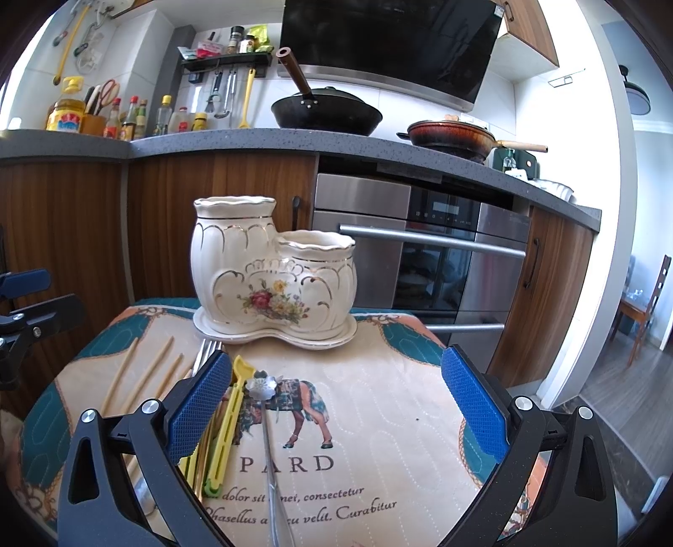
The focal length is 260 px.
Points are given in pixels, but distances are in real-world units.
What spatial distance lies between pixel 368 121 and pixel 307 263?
2.176 ft

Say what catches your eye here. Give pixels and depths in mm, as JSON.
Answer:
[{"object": "mat", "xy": [400, 441], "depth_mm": 161}, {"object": "holder", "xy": [274, 274], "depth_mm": 233}, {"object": "yellow utensil", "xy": [229, 420], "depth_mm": 159}]

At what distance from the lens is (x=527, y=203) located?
57.2 centimetres

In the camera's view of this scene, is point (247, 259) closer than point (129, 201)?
Yes

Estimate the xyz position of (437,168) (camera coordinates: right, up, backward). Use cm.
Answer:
(21.1, 23.1, -48.2)

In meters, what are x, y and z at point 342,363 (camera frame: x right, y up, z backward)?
(0.005, -0.087, -0.255)

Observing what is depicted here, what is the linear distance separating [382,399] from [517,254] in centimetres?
56.2

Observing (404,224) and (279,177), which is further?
(404,224)

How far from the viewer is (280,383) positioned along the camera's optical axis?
0.714ft

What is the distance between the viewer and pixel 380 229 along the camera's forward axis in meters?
0.50

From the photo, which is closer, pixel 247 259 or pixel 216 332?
pixel 247 259

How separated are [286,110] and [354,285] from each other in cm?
64.0

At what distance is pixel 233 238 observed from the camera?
213mm

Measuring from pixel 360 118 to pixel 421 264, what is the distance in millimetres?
464

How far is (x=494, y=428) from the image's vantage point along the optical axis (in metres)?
0.06

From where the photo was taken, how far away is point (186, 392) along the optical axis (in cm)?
7.3

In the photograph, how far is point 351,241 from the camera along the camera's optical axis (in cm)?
26.2

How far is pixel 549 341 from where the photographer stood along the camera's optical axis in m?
0.73
